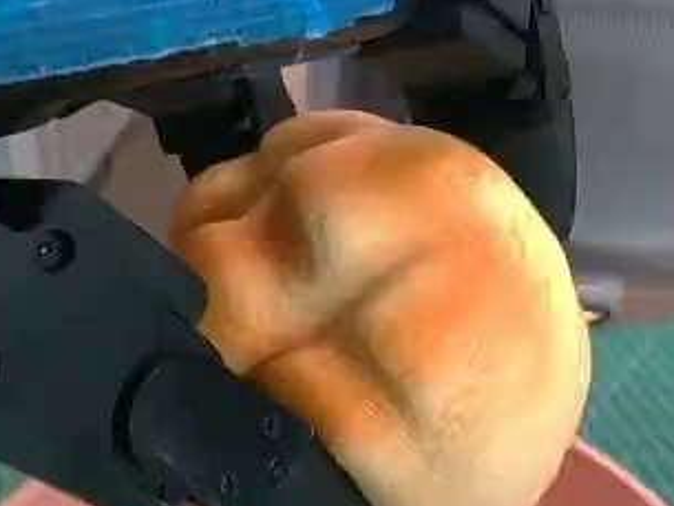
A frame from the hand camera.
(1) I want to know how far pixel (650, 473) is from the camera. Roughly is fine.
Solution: 0.39 metres
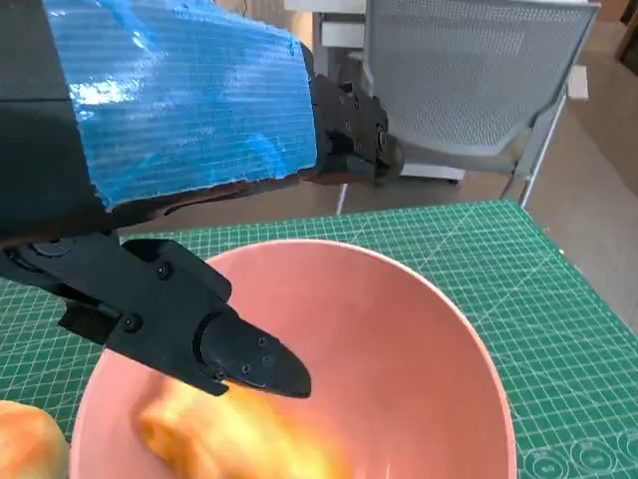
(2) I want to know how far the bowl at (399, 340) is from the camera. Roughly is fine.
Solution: 0.25 metres
